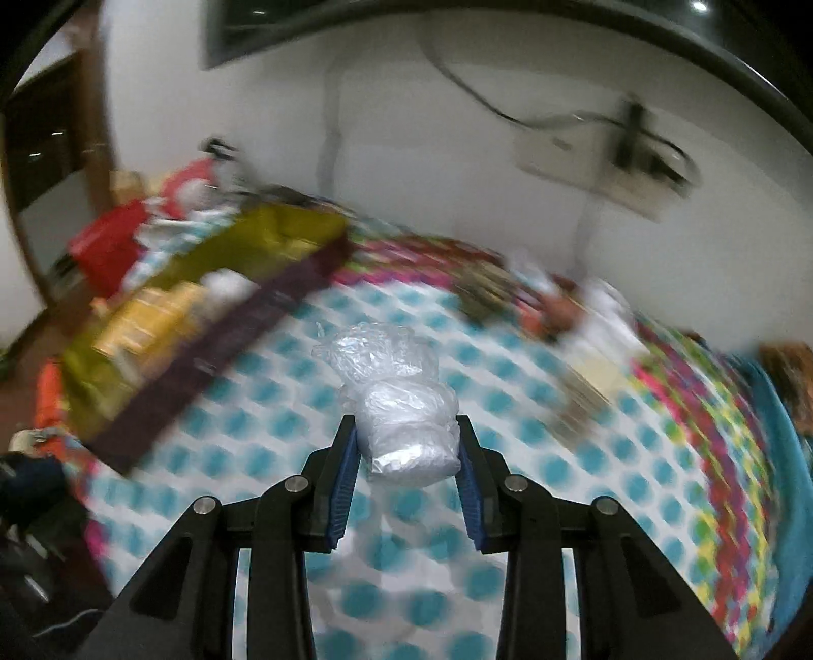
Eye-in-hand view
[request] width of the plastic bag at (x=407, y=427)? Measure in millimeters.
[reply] Approximately 33 millimetres.
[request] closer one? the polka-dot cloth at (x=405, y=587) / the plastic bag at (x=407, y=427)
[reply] The plastic bag is closer to the camera.
